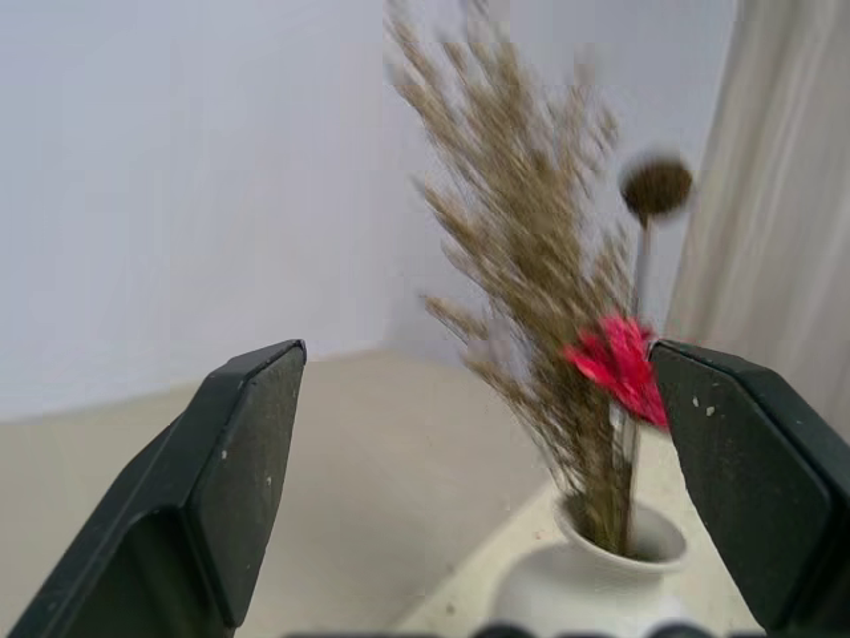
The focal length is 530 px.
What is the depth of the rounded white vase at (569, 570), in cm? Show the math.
Physical size ≈ 6.5 cm
Edge pixels: (509, 570), (676, 570)
Apparent size = 676 − 509 = 167 px
Depth = focal length × physical size ÷ apparent size = 530 × 6.5 ÷ 167 = 20.6 cm
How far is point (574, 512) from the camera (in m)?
0.207
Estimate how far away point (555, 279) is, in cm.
19.1
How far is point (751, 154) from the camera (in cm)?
99.5
